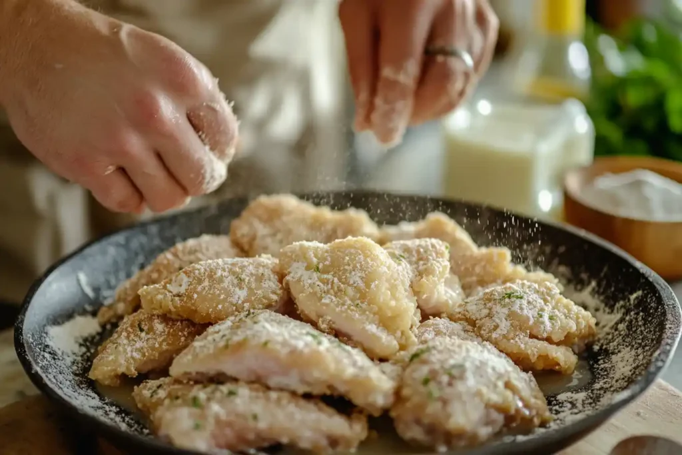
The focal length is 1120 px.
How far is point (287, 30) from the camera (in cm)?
65.2
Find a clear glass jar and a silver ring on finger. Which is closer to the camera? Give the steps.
Clear glass jar: pixel (515, 153), depth ≈ 63.2 cm
Silver ring on finger: pixel (451, 54), depth ≈ 54.0 cm
Compare the depths: 54.0 < 63.2
Answer: silver ring on finger
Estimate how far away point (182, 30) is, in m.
0.588
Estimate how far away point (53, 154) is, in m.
0.429
